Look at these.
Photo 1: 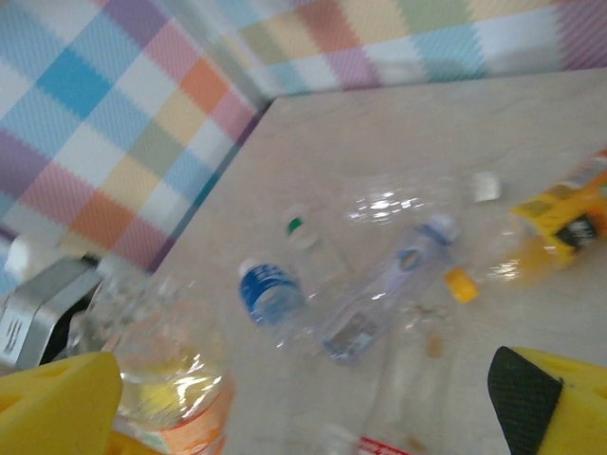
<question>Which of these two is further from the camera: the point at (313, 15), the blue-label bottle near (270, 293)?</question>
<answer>It would be the point at (313, 15).</answer>
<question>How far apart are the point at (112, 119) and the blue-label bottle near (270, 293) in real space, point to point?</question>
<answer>0.491 m</answer>
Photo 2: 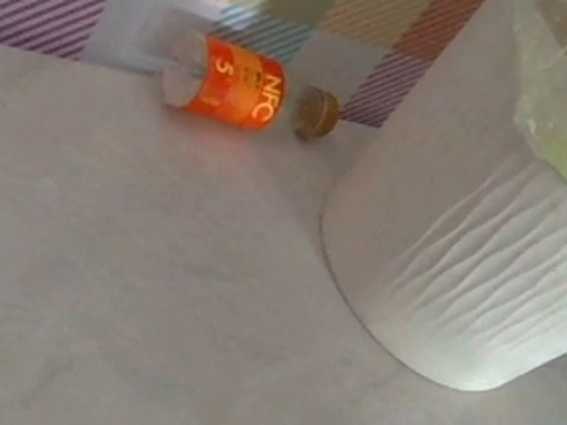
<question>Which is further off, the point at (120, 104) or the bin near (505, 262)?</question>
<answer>The farther one is the point at (120, 104).</answer>
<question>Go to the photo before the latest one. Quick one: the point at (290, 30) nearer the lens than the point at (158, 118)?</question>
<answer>Yes.</answer>
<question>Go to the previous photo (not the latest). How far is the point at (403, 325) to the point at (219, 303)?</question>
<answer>Close to 0.294 m.</answer>
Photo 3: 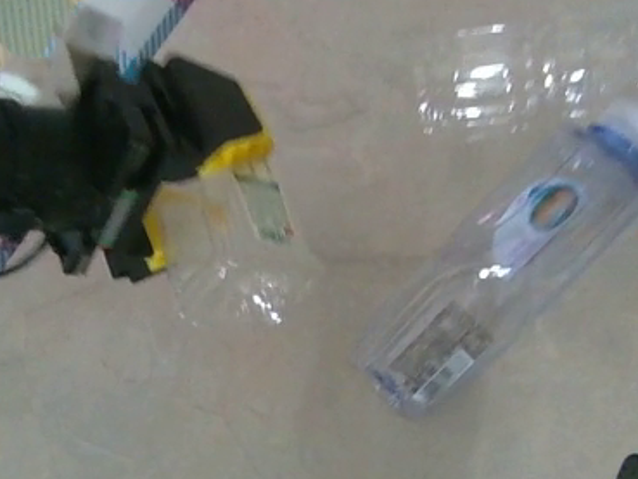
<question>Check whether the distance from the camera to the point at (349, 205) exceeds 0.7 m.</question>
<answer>No.</answer>
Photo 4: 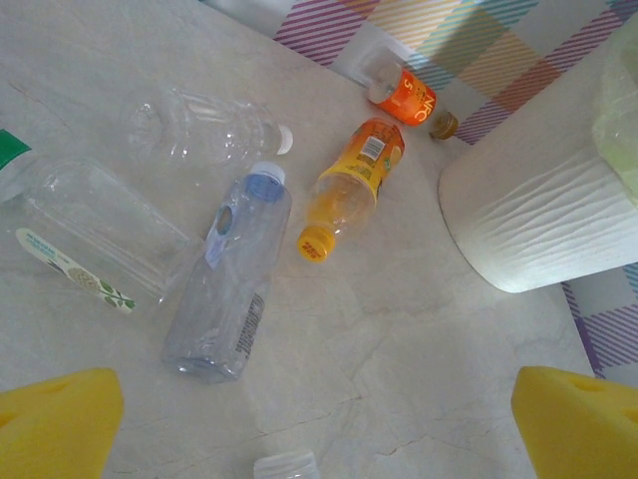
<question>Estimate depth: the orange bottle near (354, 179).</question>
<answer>The depth is 0.366 m.</answer>
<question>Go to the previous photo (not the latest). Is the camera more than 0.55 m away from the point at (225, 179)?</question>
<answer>No.</answer>
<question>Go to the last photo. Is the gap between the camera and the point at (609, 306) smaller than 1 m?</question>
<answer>Yes.</answer>
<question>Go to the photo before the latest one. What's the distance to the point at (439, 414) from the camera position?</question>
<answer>Looks like 0.343 m.</answer>
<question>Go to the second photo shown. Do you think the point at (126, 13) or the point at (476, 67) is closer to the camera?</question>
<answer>I'd say the point at (476, 67).</answer>
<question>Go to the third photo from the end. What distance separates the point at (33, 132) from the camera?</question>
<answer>About 0.533 m from the camera.</answer>
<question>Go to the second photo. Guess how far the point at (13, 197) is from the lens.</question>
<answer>It's roughly 0.489 m from the lens.</answer>
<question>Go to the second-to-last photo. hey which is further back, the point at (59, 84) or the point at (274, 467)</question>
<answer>The point at (274, 467) is the more distant one.</answer>
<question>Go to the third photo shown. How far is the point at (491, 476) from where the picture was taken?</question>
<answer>The depth is 0.314 m.</answer>
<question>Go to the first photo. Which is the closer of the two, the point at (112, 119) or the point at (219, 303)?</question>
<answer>The closer one is the point at (219, 303).</answer>
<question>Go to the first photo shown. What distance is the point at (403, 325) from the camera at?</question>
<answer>Somewhere near 0.378 m.</answer>
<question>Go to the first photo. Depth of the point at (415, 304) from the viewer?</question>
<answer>Estimated at 0.382 m.</answer>
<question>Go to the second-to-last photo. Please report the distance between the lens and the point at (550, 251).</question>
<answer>Maybe 0.353 m.</answer>
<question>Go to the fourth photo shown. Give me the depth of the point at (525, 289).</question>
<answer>Approximately 0.545 m.</answer>
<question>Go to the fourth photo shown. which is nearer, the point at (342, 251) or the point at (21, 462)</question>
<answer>I'd say the point at (21, 462).</answer>
